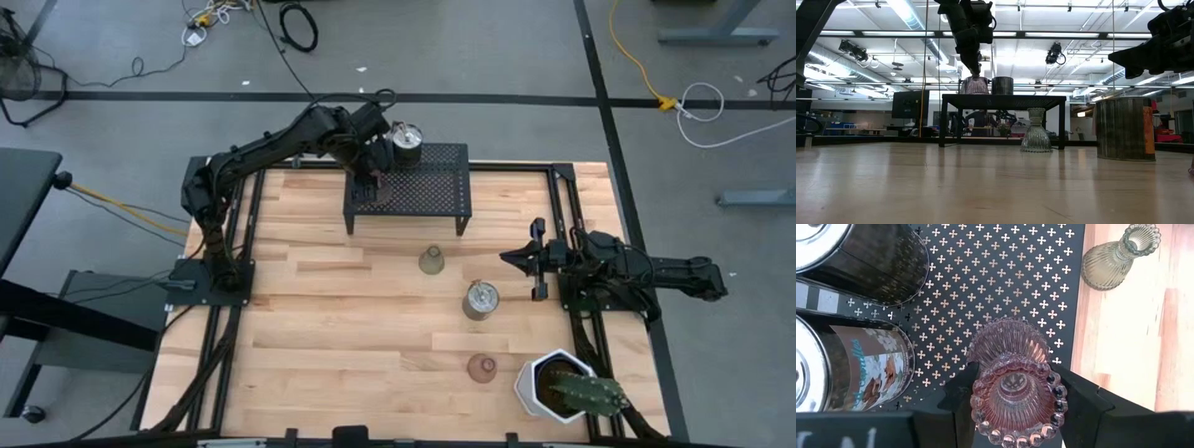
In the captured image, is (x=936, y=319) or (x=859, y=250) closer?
(x=859, y=250)

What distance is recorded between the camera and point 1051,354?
0.570 feet

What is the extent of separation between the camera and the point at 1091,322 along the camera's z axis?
1.005ft

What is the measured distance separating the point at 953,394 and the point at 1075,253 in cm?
16.3

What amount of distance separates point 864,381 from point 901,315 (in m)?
0.08

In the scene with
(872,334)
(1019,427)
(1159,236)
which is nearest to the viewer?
(1019,427)

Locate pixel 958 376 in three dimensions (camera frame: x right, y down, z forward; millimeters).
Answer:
(-16, 16, 87)

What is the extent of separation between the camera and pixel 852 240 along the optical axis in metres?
0.10

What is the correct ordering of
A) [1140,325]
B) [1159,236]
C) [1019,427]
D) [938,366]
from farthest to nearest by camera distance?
[1140,325] → [1159,236] → [938,366] → [1019,427]

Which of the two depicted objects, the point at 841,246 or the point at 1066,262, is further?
the point at 1066,262

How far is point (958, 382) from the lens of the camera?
0.08 metres

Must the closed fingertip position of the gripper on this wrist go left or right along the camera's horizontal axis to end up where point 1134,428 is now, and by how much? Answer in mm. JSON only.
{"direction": "right", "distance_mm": 23}

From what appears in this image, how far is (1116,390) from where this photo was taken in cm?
30.2

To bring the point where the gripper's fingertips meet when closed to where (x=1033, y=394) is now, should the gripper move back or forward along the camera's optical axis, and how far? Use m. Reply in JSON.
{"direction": "back", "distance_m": 0.023}

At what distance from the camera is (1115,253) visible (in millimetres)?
252

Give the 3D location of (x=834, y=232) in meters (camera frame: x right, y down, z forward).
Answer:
(-0.078, -0.051, 0.096)

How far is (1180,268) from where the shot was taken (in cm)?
30.0

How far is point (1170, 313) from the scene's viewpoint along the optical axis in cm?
29.9

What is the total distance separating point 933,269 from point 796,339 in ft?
0.38

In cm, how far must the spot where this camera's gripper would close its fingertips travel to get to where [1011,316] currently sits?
7.7

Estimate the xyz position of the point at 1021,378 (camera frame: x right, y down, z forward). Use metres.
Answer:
(0.011, 0.017, 0.086)

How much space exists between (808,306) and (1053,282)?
0.23 meters

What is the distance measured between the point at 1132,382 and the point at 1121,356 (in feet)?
0.14

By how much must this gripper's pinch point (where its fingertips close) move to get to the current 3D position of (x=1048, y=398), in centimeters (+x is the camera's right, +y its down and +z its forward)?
(1.1, 0.6, -2.6)

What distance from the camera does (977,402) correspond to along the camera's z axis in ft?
0.26

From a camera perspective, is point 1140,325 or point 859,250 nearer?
point 859,250

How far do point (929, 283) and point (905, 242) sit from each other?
4.4 cm
